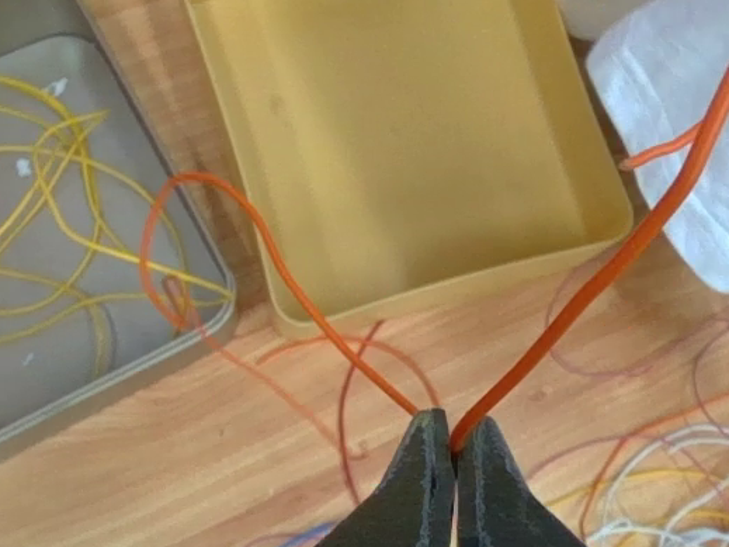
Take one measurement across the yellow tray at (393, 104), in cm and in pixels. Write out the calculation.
Physical size ≈ 18.4 cm
Edges: (229, 141), (567, 40)
Size in the image = sqrt((567 - 229)^2 + (141 - 40)^2) = 353 px
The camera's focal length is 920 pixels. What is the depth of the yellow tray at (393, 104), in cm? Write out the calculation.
Depth = focal length * physical size / size in the image = 920 * 18.4 / 353 = 48.0 cm
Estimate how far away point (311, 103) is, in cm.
48.9
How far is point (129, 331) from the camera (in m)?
0.448
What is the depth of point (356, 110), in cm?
49.4
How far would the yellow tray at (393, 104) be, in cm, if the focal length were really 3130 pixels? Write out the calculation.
Depth = focal length * physical size / size in the image = 3130 * 18.4 / 353 = 163.2 cm
